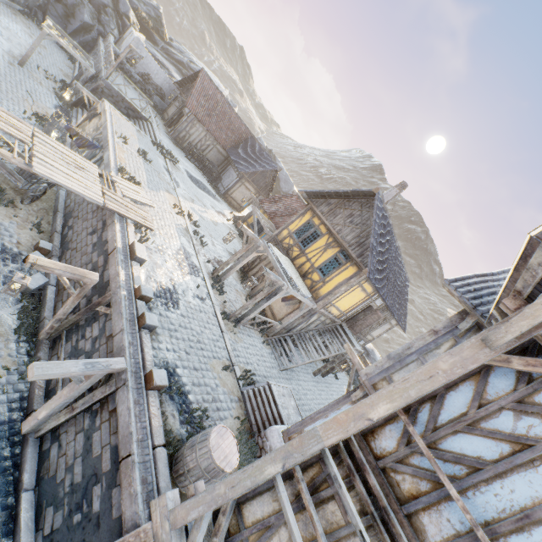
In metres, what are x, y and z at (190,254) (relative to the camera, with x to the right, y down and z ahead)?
(-3.83, -0.79, 12.97)

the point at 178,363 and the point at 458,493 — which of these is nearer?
the point at 458,493

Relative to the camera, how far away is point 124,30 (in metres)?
27.7

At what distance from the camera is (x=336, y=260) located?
46.9 ft

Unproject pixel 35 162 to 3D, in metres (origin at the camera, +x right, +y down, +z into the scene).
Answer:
(-6.84, -3.16, 7.86)

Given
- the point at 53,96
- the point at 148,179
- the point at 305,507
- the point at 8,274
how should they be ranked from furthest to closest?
the point at 53,96
the point at 148,179
the point at 8,274
the point at 305,507

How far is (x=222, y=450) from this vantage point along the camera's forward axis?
225 inches

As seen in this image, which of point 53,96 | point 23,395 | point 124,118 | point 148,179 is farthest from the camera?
point 53,96

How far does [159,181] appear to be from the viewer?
1560 centimetres

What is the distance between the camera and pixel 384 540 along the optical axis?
334 cm

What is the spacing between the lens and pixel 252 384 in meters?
9.93

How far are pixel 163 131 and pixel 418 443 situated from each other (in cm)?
2729

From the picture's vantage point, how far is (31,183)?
1102 cm

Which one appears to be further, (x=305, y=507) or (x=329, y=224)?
(x=329, y=224)

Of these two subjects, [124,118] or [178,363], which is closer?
[178,363]

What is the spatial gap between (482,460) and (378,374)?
336 cm

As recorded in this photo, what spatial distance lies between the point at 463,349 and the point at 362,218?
1192 cm

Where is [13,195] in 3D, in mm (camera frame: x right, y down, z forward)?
(-10452, -3072, 10984)

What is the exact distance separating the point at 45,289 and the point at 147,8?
42.2 metres

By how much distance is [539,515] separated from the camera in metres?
2.96

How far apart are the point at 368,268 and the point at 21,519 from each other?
12.8m

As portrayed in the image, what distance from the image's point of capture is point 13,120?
27.0ft

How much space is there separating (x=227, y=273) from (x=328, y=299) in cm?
526
